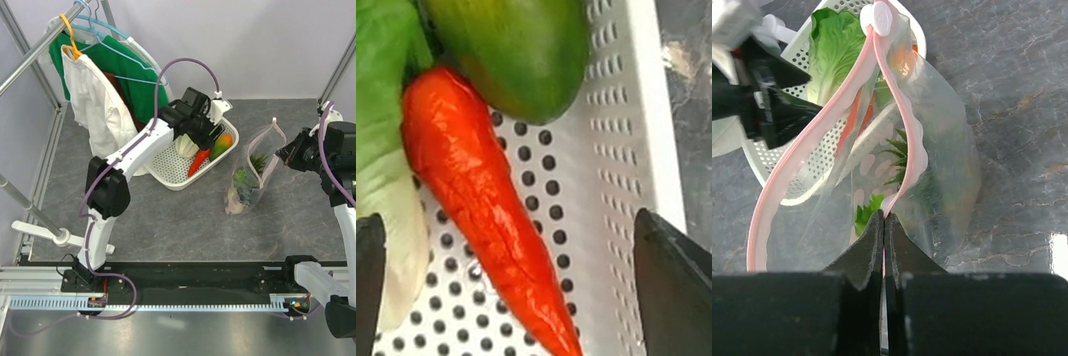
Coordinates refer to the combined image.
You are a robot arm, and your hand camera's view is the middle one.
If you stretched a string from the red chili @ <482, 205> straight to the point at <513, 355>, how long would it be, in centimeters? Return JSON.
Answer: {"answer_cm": 8.8}
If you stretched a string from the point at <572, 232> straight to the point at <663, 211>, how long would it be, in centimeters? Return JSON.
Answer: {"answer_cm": 9.0}
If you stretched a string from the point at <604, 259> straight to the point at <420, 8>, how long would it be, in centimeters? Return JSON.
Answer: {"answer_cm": 13.8}
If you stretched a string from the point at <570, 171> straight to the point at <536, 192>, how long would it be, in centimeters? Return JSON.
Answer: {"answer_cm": 1.8}
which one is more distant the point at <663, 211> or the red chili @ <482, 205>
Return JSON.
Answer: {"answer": "red chili @ <482, 205>"}
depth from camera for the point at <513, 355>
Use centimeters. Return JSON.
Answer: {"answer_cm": 30.8}
